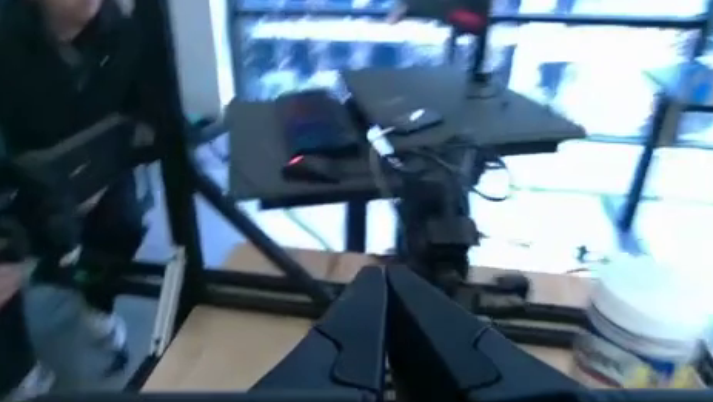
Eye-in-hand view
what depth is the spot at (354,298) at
8.6 cm
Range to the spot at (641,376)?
49.7 cm
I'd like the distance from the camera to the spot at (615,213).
300.7 cm
